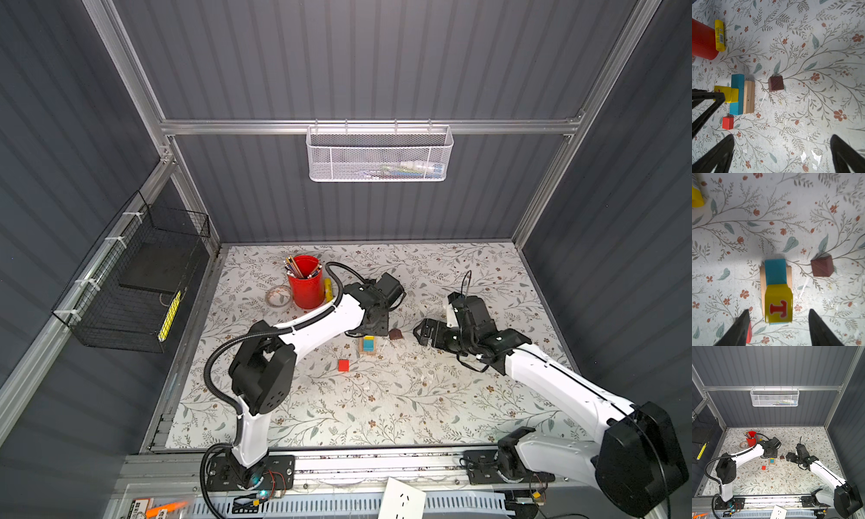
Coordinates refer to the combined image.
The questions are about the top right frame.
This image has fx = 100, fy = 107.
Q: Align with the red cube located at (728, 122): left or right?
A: Left.
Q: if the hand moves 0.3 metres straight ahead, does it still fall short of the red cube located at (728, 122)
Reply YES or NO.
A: NO.
